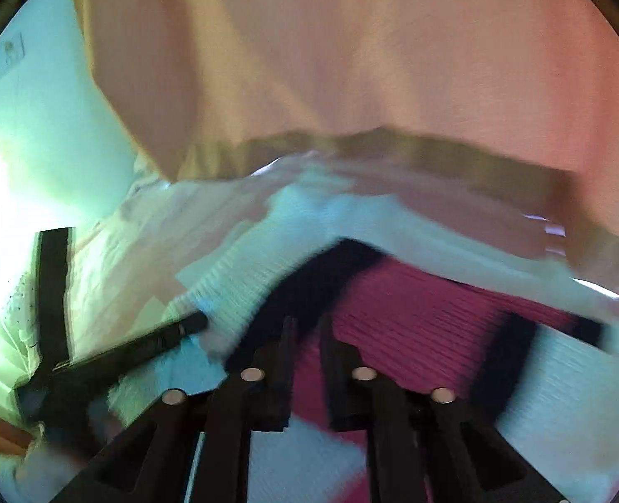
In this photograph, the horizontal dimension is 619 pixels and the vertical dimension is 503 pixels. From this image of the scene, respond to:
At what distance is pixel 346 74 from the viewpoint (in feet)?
0.715

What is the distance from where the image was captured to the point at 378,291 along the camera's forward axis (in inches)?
7.71

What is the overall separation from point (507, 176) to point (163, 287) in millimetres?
420

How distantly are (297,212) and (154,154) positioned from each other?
0.969 ft

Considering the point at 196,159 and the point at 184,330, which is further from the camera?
the point at 196,159

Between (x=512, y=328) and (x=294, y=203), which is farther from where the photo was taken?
(x=294, y=203)

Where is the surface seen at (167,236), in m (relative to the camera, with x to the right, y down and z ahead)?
(-0.214, -0.025, 0.348)

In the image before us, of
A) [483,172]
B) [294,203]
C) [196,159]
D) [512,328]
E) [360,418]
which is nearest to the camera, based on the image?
[360,418]

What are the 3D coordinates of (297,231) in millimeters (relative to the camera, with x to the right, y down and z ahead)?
(-13, -21, 272)

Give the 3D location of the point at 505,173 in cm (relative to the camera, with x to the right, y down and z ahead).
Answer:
(21.0, -8.7, 20.8)

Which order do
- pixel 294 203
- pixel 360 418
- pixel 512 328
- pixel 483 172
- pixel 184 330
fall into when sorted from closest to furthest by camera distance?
pixel 360 418, pixel 512 328, pixel 184 330, pixel 483 172, pixel 294 203

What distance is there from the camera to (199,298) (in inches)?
9.24

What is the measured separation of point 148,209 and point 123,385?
34.4cm

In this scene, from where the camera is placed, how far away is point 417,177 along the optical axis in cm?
28.4

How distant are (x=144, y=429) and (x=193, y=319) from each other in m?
0.169

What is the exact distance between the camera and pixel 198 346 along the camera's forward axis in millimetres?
207

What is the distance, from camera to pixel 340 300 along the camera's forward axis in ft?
0.647

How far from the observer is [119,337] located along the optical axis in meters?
0.238

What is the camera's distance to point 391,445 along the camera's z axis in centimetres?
4.7

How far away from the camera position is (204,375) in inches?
7.39

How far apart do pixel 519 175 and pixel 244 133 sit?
351mm

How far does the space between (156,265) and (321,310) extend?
25.0cm

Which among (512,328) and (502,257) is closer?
(512,328)
